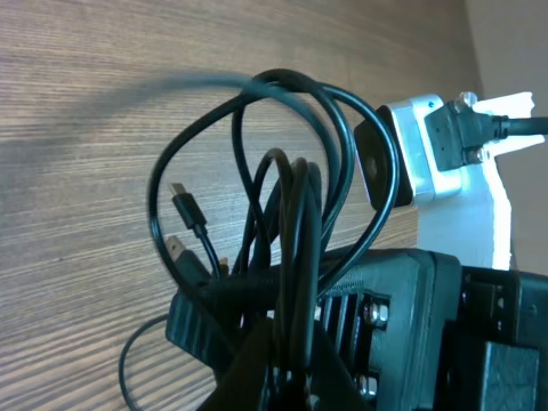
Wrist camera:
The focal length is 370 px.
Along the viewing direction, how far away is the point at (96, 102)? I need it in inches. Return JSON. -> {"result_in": 11.0}
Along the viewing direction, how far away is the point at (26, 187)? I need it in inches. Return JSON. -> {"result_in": 9.6}
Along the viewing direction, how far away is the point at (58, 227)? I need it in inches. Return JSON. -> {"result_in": 10.0}
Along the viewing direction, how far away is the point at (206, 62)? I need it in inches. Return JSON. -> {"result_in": 13.5}
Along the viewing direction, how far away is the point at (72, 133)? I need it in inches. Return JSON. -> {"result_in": 10.5}
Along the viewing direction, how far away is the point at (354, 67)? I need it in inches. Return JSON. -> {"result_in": 19.1}
